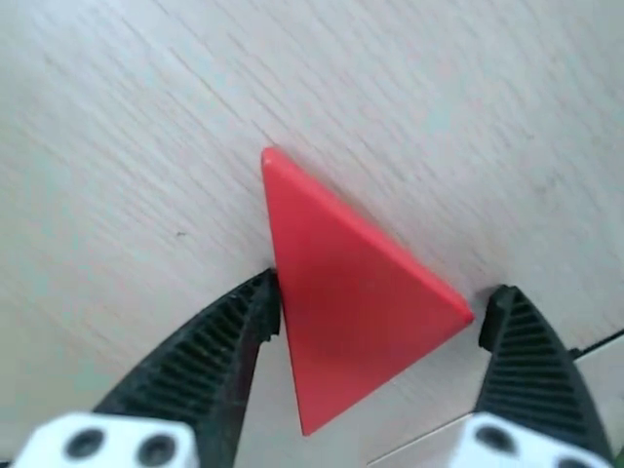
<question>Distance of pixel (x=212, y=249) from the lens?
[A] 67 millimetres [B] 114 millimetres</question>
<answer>B</answer>
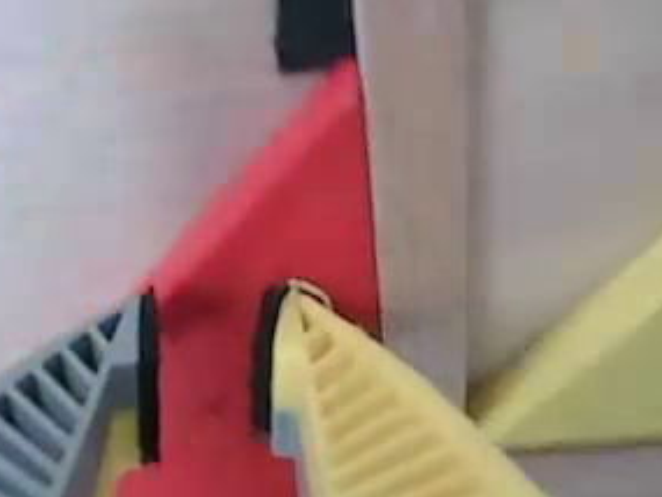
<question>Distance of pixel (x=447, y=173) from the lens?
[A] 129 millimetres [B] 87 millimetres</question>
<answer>A</answer>
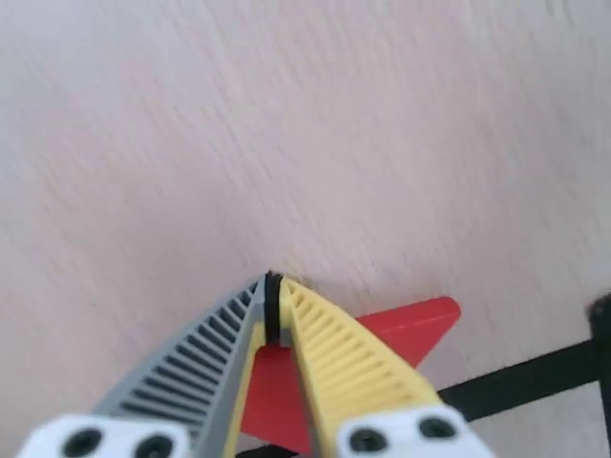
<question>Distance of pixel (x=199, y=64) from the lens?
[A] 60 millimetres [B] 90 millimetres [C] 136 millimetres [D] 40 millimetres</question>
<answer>B</answer>
